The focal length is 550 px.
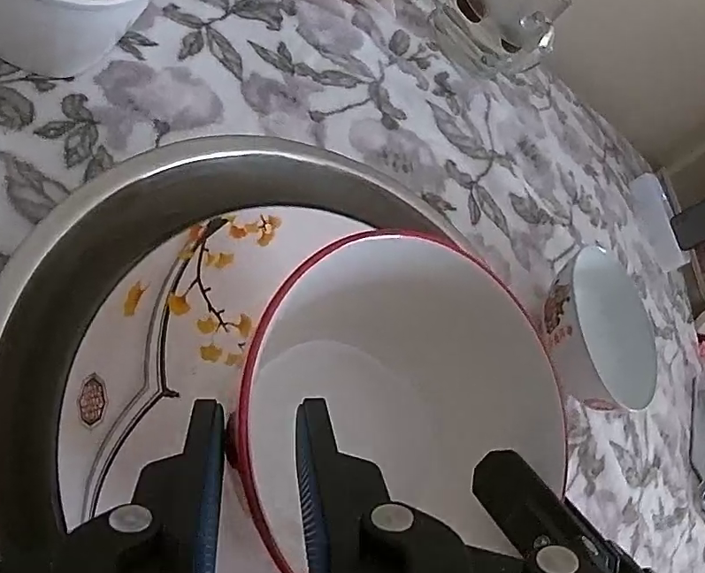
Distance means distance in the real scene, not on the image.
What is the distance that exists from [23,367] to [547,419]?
0.536ft

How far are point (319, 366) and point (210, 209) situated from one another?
0.217 ft

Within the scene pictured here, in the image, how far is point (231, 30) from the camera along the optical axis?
0.988 ft

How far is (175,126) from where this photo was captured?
0.823ft

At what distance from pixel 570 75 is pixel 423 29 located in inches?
11.47

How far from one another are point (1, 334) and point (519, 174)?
1.296ft

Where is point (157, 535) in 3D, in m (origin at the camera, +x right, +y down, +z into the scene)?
(-0.028, 0.038, 0.071)

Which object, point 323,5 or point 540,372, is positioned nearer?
point 540,372

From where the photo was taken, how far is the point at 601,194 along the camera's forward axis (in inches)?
20.54

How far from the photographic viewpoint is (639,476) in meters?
0.381

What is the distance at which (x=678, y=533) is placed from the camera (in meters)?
0.399

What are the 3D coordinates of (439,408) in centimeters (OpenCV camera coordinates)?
(3.2, 4.4, 19.4)

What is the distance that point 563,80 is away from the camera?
0.633 meters

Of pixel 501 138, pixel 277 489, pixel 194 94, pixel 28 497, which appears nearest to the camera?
pixel 28 497

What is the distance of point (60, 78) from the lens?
22.3 centimetres

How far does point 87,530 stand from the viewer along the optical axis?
69 millimetres

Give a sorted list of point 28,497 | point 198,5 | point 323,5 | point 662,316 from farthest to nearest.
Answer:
point 662,316 > point 323,5 > point 198,5 > point 28,497

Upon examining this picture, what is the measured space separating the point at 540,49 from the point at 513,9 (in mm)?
42

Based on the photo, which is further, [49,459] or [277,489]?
[277,489]

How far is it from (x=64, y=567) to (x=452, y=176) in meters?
0.346

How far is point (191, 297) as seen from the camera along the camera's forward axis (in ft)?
0.579

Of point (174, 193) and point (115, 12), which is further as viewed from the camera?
point (115, 12)

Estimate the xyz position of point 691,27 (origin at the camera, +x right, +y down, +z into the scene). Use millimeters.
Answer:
(451, -318, 540)
